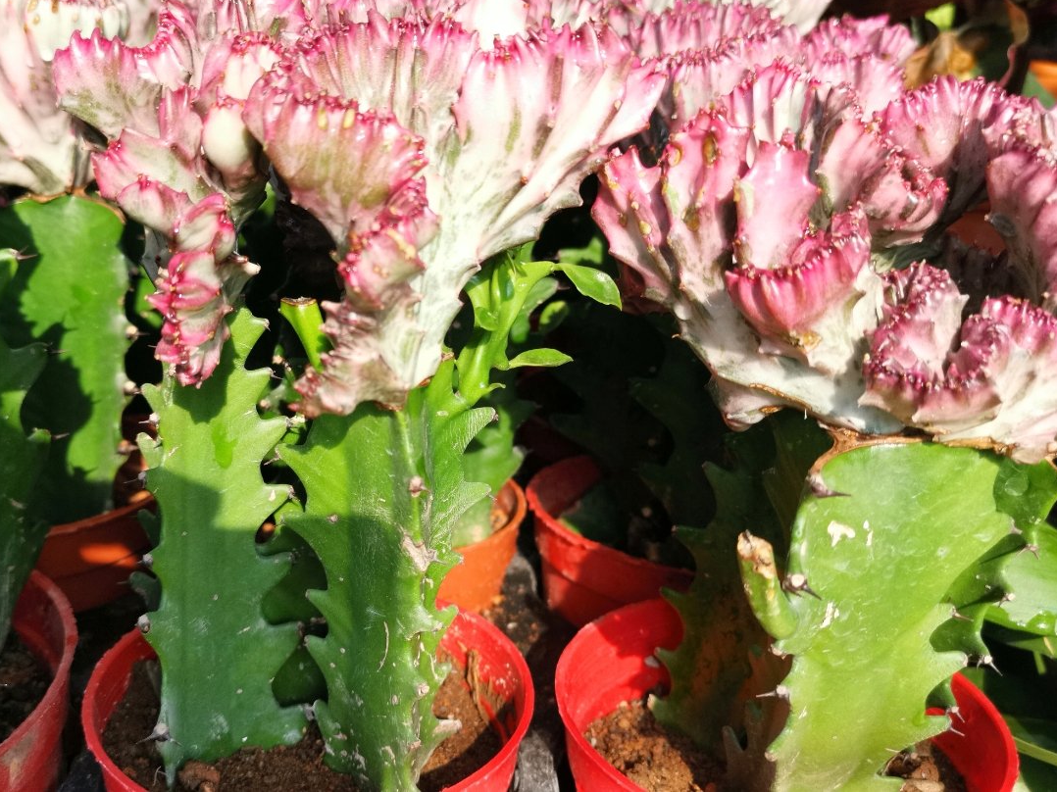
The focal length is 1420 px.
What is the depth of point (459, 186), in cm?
30.1
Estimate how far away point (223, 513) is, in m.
0.34
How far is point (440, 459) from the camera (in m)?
0.32
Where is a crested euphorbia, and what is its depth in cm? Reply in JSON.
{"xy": [437, 165], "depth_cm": 29.9}
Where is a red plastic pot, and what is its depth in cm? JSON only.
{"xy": [453, 643], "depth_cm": 39.3}
